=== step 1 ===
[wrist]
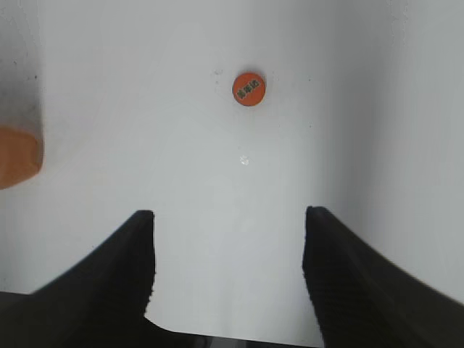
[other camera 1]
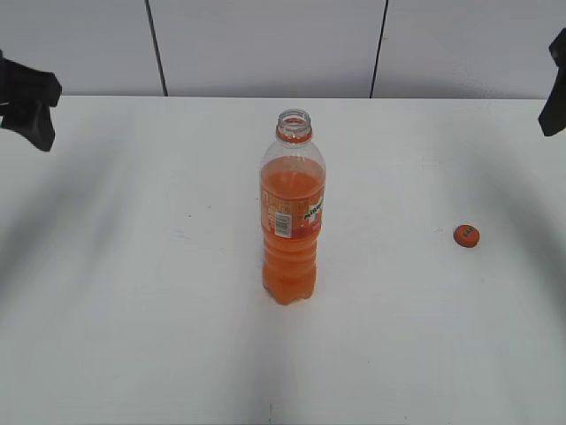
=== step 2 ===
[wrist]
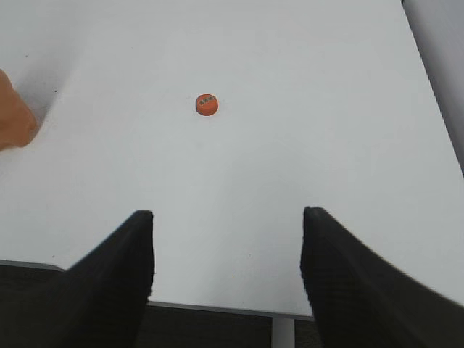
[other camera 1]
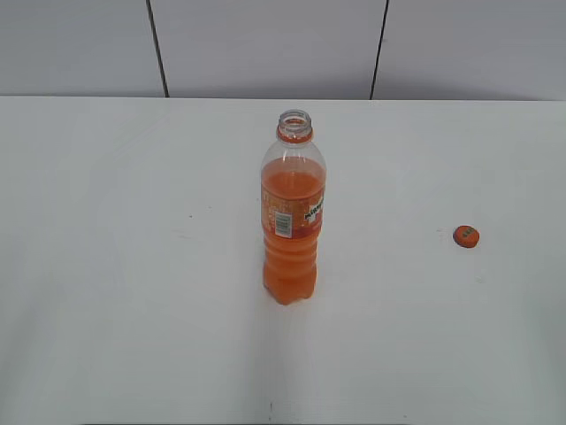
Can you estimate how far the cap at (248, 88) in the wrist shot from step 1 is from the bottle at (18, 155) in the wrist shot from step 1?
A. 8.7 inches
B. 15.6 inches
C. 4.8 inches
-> A
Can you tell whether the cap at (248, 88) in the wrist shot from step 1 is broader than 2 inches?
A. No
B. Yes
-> A
